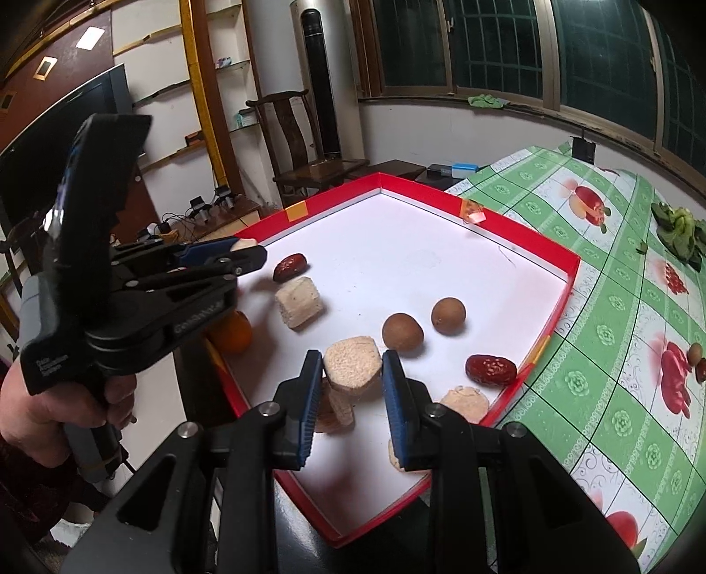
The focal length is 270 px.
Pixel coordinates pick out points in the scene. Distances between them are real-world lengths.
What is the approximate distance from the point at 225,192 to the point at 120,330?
68.73 inches

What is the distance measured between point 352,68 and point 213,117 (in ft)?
3.094

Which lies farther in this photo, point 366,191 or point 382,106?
point 382,106

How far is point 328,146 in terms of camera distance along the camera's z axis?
5.323 feet

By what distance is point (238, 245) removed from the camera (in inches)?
7.71

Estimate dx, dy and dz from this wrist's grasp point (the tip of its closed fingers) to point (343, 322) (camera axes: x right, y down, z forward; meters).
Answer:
(-0.006, -0.016, 0.050)

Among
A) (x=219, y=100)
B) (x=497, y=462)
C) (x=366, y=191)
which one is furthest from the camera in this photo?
(x=219, y=100)

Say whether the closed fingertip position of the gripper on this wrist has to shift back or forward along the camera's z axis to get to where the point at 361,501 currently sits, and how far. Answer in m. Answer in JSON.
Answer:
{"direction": "back", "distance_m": 0.032}

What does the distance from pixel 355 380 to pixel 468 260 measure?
0.529 ft

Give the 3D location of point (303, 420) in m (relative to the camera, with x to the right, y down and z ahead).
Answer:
(-0.014, 0.038, 0.074)

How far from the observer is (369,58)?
1.376m

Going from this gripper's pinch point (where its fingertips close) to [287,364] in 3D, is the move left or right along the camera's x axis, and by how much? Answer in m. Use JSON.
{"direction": "left", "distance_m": 0.039}

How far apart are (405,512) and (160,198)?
76.74 inches

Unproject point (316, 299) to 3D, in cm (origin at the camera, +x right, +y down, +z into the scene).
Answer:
(-2.2, 0.5, 17.4)

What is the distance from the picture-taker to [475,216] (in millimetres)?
230

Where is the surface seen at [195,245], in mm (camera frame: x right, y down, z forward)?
(-108, -32, 167)

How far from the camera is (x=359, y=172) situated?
1.322 metres

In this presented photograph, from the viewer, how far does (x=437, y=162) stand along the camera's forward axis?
59.04 inches

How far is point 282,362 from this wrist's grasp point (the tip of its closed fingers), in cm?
5.4

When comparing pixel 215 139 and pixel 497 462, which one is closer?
pixel 497 462

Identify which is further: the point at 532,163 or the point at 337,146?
the point at 337,146

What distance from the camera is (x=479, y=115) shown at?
3.624 feet

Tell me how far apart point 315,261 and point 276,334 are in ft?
0.273

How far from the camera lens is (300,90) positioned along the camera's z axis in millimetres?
1463

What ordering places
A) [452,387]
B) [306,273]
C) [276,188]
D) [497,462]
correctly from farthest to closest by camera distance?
[276,188], [306,273], [452,387], [497,462]

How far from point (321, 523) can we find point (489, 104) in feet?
5.096

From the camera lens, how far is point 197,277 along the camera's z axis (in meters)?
0.128
